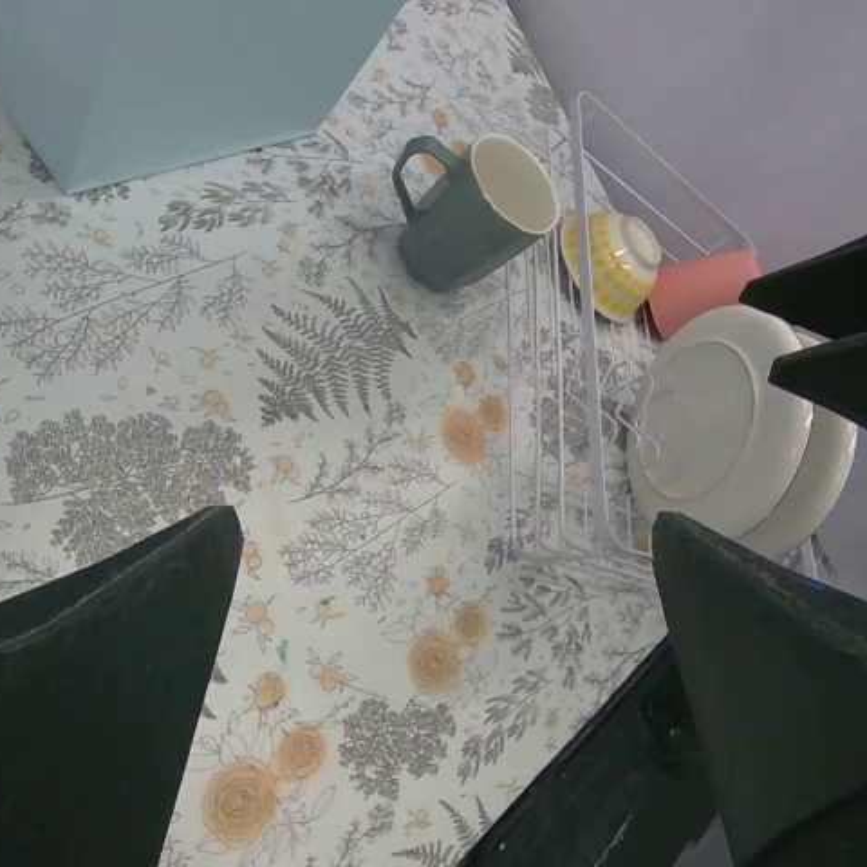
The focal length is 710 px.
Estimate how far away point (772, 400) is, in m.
0.512
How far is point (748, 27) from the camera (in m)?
0.697
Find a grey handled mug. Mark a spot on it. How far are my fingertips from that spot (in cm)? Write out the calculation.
Where the fingertips would meet: at (443, 526), depth ≈ 14.9 cm
Grey handled mug: at (494, 206), depth ≈ 48.2 cm
Forward = object depth - fingertip depth = 48.2 - 14.9 = 33.3 cm
Right of the fingertips ≈ 3.1 cm
Down from the fingertips ≈ -17.7 cm
Straight-line distance = √(forward² + right² + down²) = √(33.3² + 3.1² + (-17.7)²) = 37.8 cm
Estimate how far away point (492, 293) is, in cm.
62.6
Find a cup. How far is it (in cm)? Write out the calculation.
Pixel: (690, 288)
Edge pixels: (651, 309), (755, 256)
Apparent size = √((755 - 651)² + (309 - 256)²) = 117 px
Physical size ≈ 11.3 cm
Distance = focal length × physical size / apparent size = 710 × 11.3 / 117 = 68.6 cm
